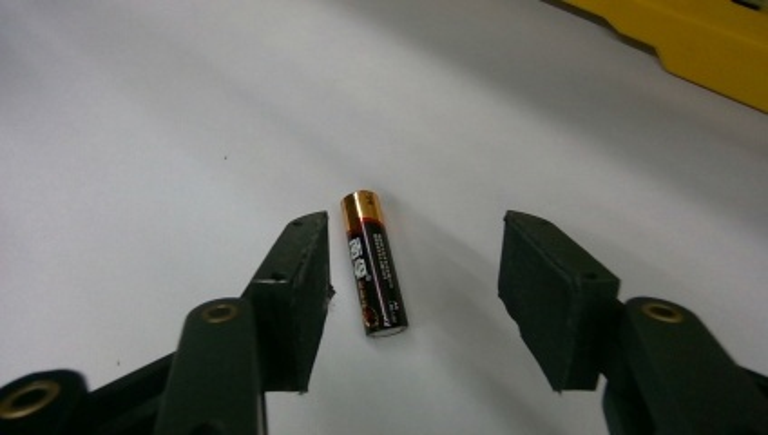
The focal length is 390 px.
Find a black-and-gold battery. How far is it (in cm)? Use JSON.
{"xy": [374, 263], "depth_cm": 12.7}
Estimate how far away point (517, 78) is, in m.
0.169
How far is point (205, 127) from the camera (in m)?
0.176
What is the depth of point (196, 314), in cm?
6.5
